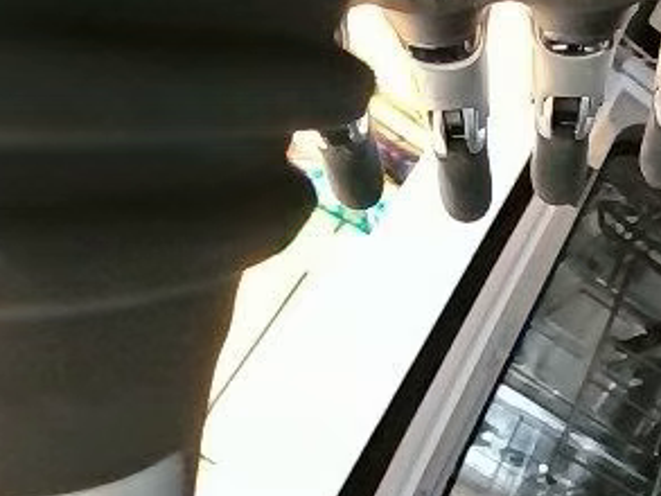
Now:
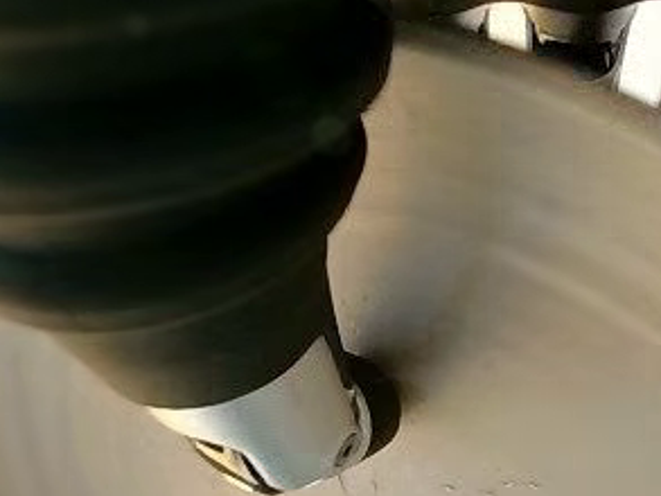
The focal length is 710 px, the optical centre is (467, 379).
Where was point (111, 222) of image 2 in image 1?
on the gripper
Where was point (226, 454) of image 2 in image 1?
on the gripper
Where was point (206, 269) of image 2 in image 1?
on the gripper
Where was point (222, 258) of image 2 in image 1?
on the gripper
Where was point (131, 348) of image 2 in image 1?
on the gripper
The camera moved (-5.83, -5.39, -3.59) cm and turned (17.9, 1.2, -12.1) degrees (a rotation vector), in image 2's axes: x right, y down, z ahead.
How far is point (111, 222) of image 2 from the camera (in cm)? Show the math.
Match in image 1: it moves with the camera, so can't triangulate
Depth ≈ 6.2 cm
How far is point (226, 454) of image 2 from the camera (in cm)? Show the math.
Match in image 1: it moves with the camera, so can't triangulate
Depth ≈ 9.9 cm
